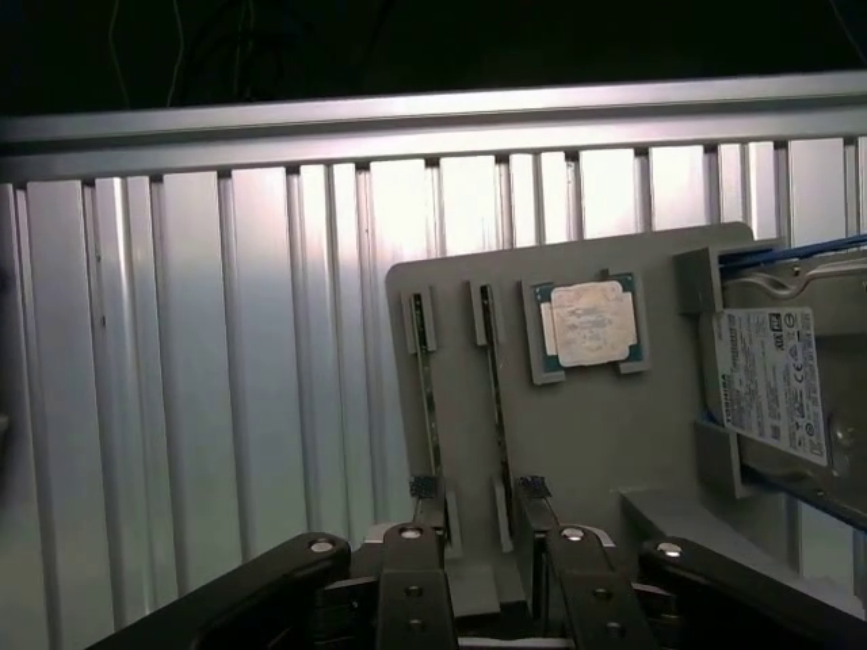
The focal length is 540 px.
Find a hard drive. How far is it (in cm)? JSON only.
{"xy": [771, 386], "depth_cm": 23.0}
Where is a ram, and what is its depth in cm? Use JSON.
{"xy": [497, 405], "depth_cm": 28.6}
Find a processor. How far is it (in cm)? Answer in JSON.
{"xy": [592, 325], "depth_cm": 28.4}
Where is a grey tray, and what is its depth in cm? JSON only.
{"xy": [595, 447], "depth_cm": 29.9}
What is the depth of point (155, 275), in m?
0.308
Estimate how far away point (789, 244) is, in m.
0.304
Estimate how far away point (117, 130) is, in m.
0.305
